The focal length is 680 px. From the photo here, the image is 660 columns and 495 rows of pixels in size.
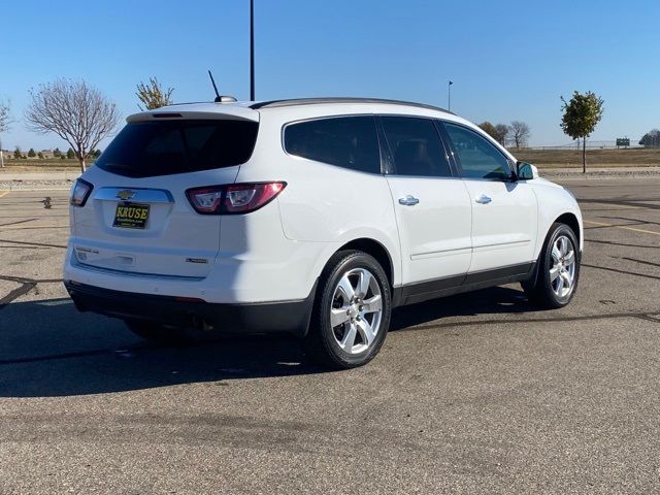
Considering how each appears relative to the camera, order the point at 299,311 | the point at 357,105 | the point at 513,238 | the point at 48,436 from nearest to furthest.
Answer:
1. the point at 48,436
2. the point at 299,311
3. the point at 357,105
4. the point at 513,238

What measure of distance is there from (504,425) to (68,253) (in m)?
3.14

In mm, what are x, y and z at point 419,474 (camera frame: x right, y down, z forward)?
(417, 1063, 3188)

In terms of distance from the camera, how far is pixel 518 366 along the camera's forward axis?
4797mm

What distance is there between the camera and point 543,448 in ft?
11.4

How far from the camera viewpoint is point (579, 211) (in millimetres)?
6953

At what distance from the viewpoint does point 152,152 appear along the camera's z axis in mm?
4508

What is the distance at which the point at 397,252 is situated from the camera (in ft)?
16.2

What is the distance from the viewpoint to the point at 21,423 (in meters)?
3.80

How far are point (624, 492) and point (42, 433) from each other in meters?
2.92

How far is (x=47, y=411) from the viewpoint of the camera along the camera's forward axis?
13.0 feet

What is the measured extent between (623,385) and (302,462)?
2310 millimetres

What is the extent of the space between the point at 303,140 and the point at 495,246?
2.18 metres

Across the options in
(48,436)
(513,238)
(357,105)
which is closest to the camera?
(48,436)

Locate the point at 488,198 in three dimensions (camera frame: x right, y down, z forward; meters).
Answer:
(1.34, -0.41, 5.77)

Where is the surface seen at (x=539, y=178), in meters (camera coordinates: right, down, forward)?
(2.03, -0.66, 6.59)

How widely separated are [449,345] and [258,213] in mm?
2099

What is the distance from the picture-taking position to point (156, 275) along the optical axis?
421 centimetres

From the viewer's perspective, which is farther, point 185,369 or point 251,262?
point 185,369

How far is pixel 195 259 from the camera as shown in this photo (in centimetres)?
409

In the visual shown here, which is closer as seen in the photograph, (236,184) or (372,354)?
(236,184)

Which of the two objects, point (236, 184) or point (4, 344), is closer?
point (236, 184)

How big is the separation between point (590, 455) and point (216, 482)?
184cm
